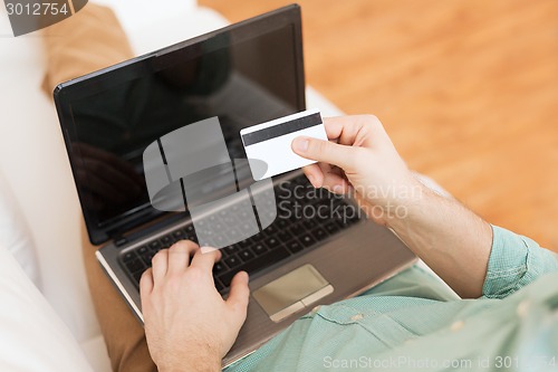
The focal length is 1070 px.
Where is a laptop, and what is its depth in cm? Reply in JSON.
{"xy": [234, 102], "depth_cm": 131.2}
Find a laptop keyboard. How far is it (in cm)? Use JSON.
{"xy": [268, 241], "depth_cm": 131.2}
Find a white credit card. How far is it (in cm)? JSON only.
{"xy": [279, 143], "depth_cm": 115.4}
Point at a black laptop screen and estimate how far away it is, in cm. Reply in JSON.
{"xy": [173, 103], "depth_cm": 127.9}
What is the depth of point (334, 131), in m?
1.192
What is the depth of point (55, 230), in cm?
139.7
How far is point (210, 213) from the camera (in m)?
1.336
